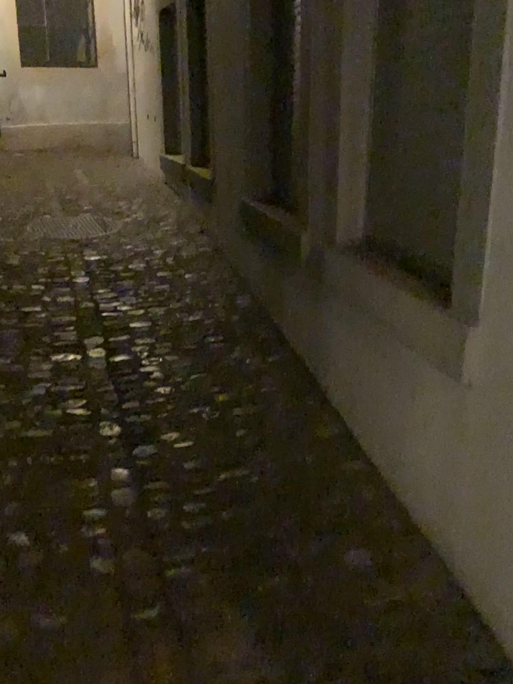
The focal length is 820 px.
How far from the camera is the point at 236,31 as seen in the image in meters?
4.10

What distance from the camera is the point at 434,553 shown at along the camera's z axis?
2.10 m

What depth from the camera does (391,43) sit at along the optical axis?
2.50 meters

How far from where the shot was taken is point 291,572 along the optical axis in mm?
2060

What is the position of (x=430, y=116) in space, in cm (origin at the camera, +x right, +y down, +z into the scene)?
(46, -60, 224)

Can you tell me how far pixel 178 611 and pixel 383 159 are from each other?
4.95 feet

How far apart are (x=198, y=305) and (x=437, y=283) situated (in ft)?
6.56

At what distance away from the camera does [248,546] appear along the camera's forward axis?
2.18 meters

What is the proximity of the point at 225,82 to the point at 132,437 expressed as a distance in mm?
2215

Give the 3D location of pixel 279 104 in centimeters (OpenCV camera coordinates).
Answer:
(11, -110, 391)

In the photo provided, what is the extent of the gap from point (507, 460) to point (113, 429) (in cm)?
150

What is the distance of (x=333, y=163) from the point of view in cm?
297

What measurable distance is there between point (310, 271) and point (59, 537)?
1502 mm

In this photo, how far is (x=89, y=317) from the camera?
155 inches

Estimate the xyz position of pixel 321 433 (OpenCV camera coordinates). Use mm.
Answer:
(222, 312, 2773)

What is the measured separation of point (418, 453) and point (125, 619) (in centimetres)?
89

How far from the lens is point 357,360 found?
2.70 metres

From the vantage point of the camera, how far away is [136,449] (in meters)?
2.69
